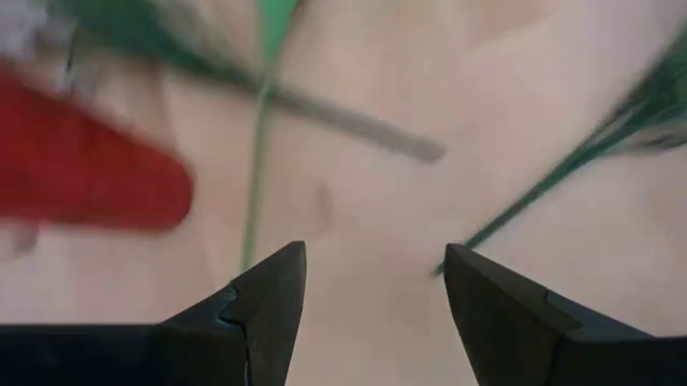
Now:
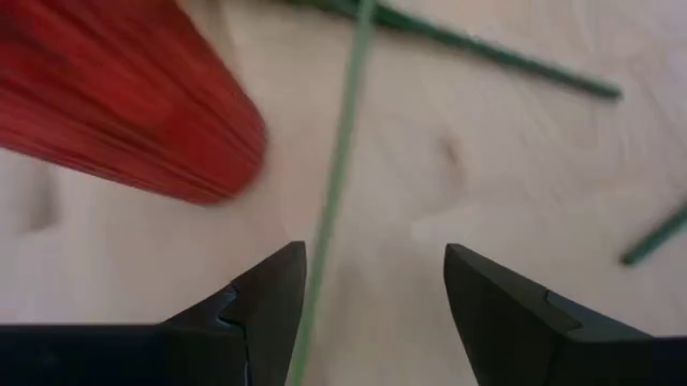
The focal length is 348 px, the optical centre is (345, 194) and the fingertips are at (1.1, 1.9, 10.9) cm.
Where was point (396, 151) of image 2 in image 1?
[292, 197]
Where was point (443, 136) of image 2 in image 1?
[325, 186]
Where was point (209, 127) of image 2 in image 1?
[149, 175]
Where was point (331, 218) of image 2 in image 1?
[250, 246]
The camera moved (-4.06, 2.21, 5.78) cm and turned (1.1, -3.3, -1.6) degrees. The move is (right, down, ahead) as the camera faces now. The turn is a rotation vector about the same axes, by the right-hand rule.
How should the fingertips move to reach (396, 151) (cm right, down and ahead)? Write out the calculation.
Match in image 1: (292, 197)
Lens distortion: small
With the camera's turn undone = (292, 197) rotated by (-1.1, 3.3, 1.6) degrees = (312, 202)
Parallax in x = 312 − 396 = -84 px
Pixels from centre = 312 − 345 = -33 px
Depth = (focal length × move right − pixels from centre × move ahead) ÷ parallax = (348 × (-4.06) − (-33) × 5.78) ÷ (-84) = (-1412.88 − (-190.74)) ÷ (-84) = -1222.14 ÷ (-84) = 14.5 cm
Right of the camera = (x − centre x) × depth ÷ focal length = (396 − 345) × 14.5 ÷ 348 = 2.1 cm
Down from the camera = (y − centre y) × depth ÷ focal length = (151 − 194) × 14.5 ÷ 348 = -1.8 cm
From the fingertips = (right, down, depth) − fingertips = (2.1, -1.8, 14.5) − (1.1, 1.9, 10.9) = (1.0, -3.7, 3.6) cm
Would the fingertips close on that exact spot? no
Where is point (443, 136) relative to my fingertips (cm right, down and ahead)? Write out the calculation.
Match in image 1: (325, 186)
Lens distortion: small
With the camera's turn undone = (325, 186) rotated by (-1.1, 3.3, 1.6) degrees = (345, 192)
Parallax in x = 345 − 443 = -98 px
Pixels from centre = 345 − 345 = 0 px
Depth = (focal length × move right − pixels from centre × move ahead) ÷ parallax = (348 × (-4.06) − 0 × 5.78) ÷ (-98) = (-1412.88 − 0) ÷ (-98) = -1412.88 ÷ (-98) = 14.4 cm
Right of the camera = (x − centre x) × depth ÷ focal length = (443 − 345) × 14.4 ÷ 348 = 4.1 cm
Down from the camera = (y − centre y) × depth ÷ focal length = (136 − 194) × 14.4 ÷ 348 = -2.4 cm
From the fingertips = (right, down, depth) − fingertips = (4.1, -2.4, 14.4) − (1.1, 1.9, 10.9) = (3.0, -4.3, 3.5) cm
Would the fingertips close on that exact spot? no
